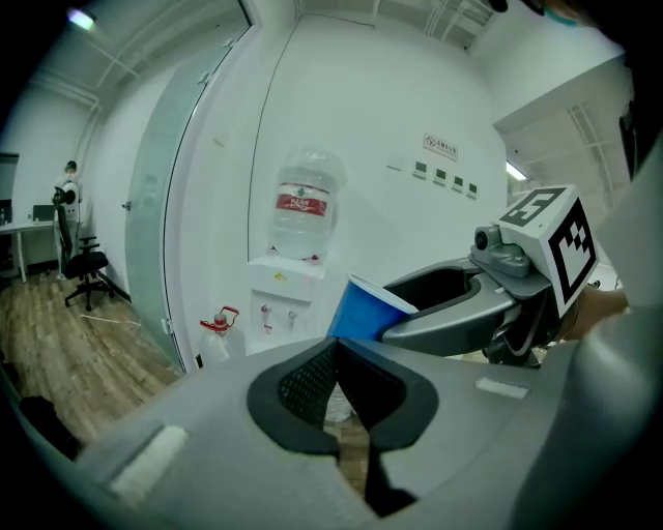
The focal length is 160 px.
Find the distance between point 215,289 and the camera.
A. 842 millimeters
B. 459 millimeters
A. 842 millimeters

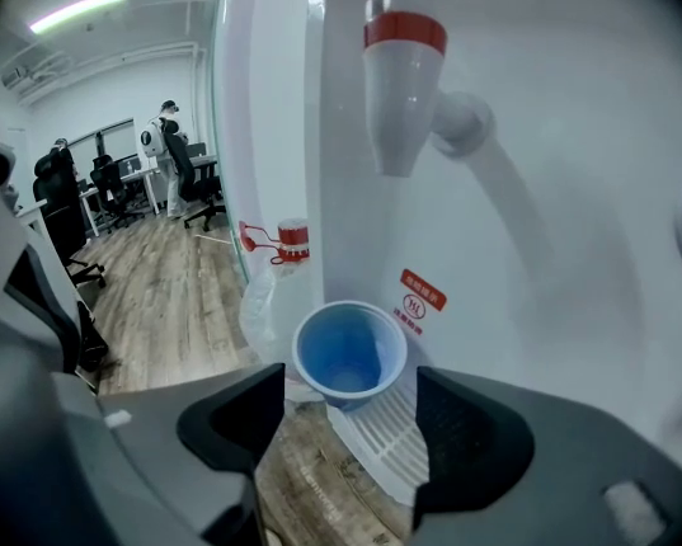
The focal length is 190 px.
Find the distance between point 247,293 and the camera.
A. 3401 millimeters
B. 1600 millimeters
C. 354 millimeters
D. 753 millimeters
C. 354 millimeters

